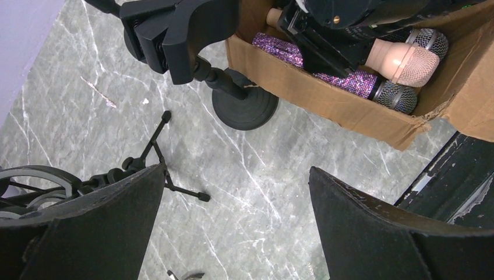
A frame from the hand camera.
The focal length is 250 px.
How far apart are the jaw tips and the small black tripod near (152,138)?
Approximately 0.292 m.
